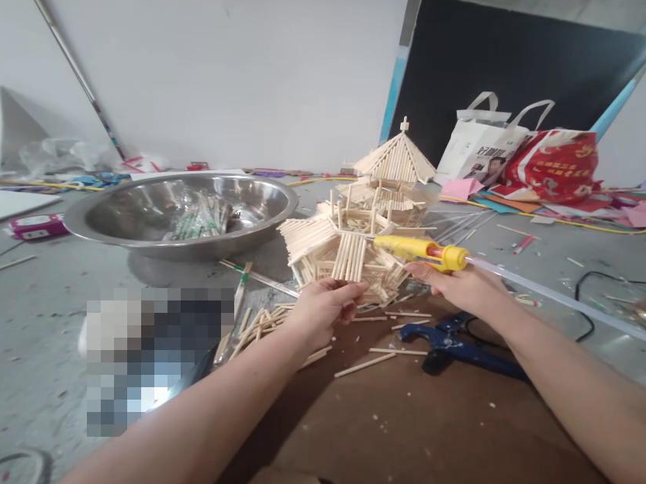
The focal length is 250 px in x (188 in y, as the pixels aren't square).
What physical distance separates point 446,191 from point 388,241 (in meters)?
0.620

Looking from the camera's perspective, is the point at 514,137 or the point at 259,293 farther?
the point at 514,137

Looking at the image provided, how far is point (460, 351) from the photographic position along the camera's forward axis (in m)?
0.286

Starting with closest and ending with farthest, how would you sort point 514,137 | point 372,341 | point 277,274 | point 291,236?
1. point 372,341
2. point 291,236
3. point 277,274
4. point 514,137

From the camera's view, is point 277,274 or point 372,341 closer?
point 372,341

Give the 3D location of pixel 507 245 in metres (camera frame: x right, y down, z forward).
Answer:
(0.421, 0.012, 0.516)

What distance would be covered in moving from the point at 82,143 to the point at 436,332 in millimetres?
940

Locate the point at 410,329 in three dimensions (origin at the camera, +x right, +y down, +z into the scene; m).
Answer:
(0.112, 0.150, 0.312)

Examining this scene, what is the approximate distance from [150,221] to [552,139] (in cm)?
100.9

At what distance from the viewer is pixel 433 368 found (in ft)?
0.919

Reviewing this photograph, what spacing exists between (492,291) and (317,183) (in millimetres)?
689

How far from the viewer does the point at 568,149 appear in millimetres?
591

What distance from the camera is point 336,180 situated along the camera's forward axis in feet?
2.796

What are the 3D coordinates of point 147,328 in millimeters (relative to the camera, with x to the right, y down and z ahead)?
(-201, 133, 317)

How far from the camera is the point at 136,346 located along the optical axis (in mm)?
315

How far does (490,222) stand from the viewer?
606mm

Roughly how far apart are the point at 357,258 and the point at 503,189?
79.6 cm

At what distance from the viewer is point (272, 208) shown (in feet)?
1.649

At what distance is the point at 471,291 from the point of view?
21.5 cm

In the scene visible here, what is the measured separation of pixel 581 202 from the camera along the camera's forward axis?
708 millimetres

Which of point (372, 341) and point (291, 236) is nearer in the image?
point (372, 341)

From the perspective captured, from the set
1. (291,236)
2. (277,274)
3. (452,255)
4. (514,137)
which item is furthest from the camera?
(514,137)

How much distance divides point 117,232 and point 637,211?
1.308 metres
